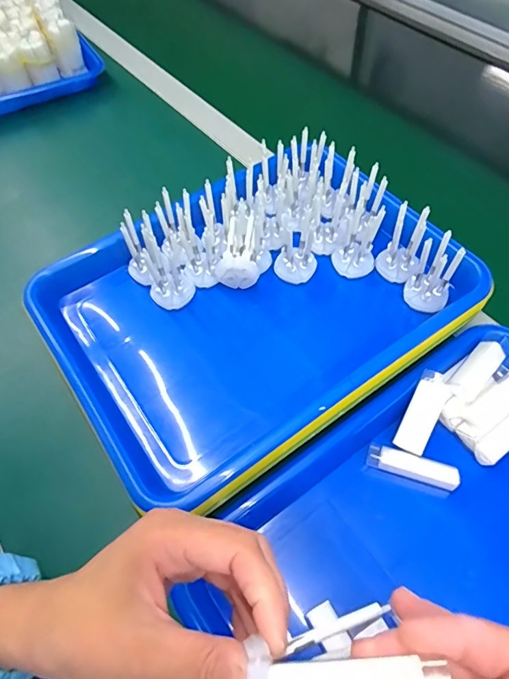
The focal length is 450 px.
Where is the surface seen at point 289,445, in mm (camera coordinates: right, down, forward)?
(24, 74, 314)

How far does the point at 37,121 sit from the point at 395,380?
0.58 m

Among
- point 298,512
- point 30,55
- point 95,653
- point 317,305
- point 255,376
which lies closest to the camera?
point 95,653

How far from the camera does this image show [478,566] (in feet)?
1.07

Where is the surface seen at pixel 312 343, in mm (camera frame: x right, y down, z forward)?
(49, 4, 381)

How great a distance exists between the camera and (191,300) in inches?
15.75

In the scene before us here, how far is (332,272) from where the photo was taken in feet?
1.36

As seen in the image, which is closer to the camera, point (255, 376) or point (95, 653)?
point (95, 653)

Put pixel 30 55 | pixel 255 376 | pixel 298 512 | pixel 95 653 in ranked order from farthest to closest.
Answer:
pixel 30 55 → pixel 255 376 → pixel 298 512 → pixel 95 653

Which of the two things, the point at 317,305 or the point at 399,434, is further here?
the point at 317,305

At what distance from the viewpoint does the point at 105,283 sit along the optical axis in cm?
41.8

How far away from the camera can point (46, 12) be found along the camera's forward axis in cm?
64.0

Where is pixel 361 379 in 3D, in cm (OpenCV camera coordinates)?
(7.7, 2.9, 32.8)

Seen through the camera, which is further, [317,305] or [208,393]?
[317,305]

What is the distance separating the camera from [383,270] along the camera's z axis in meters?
0.41

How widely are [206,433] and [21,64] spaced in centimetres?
56.5

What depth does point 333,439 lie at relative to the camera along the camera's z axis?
13.15 inches

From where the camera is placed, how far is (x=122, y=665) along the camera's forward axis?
18.8cm

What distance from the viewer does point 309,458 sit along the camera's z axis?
32.7cm

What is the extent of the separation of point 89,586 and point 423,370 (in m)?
0.27

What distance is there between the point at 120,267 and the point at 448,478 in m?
0.33

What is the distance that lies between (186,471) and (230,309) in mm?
145

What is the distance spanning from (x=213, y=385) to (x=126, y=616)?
188 mm
